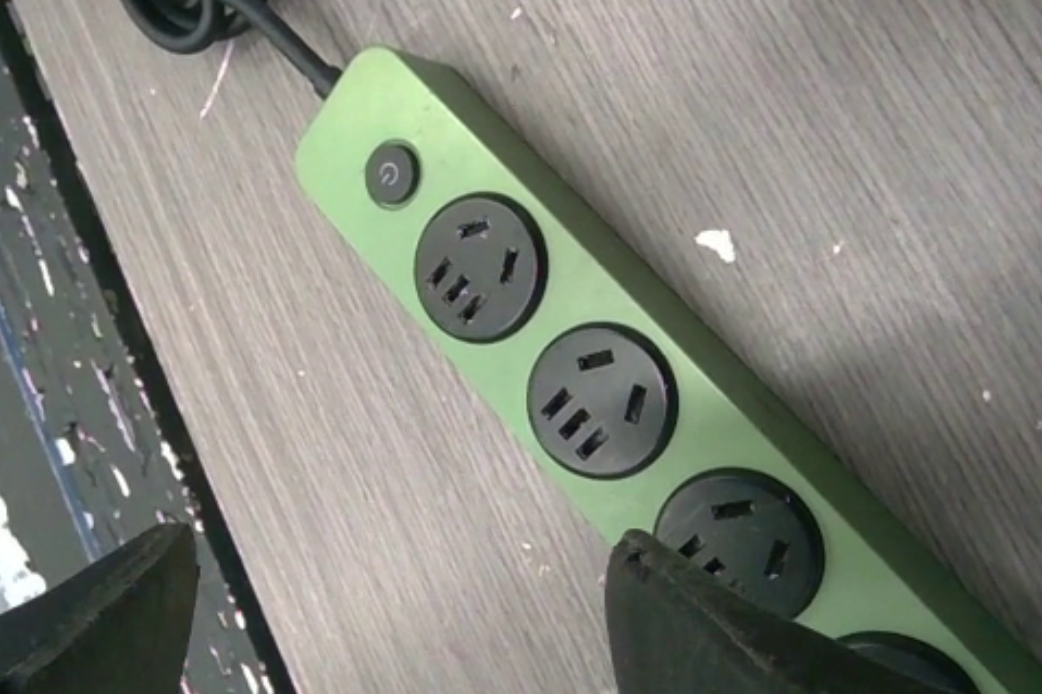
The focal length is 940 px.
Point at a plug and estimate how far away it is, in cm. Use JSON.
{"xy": [734, 523], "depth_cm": 20.3}
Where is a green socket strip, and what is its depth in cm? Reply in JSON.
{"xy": [684, 457], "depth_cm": 21.0}
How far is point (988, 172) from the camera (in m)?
0.195
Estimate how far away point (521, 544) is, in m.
0.268
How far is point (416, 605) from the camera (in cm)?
29.0
